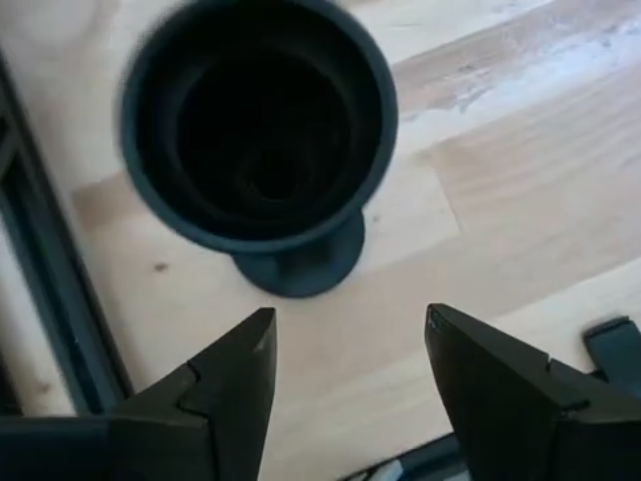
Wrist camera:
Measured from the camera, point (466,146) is 23 cm away.
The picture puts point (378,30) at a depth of 23 cm.
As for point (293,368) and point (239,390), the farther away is point (293,368).
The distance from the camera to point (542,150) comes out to 23 cm.
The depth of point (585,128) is 23 cm.
